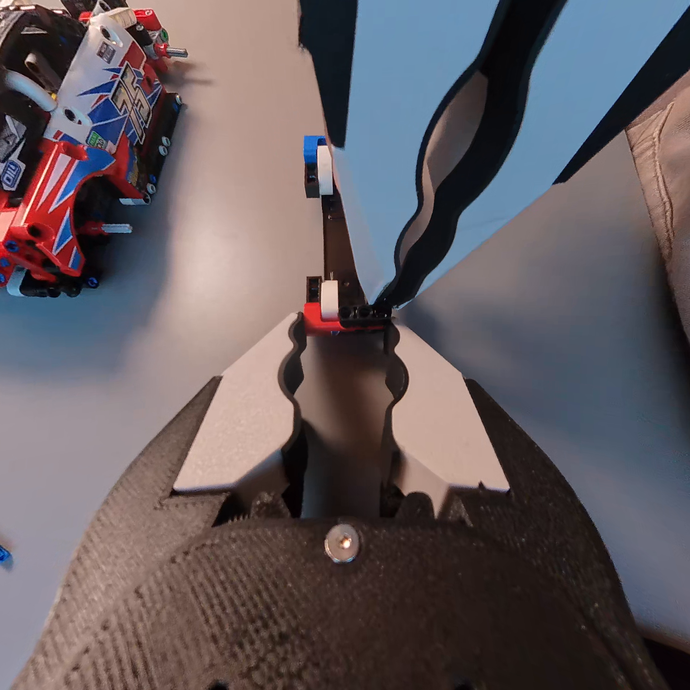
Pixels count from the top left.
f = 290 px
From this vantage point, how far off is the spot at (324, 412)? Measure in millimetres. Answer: Maybe 146 millimetres.
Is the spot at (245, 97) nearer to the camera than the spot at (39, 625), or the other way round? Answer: the spot at (39, 625)
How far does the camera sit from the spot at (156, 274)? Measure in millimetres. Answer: Maybe 174 millimetres.
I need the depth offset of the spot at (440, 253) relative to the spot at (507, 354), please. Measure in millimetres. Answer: -53 millimetres.
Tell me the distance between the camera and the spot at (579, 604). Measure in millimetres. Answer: 47 millimetres.
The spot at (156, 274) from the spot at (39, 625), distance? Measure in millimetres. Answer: They're about 172 millimetres apart.
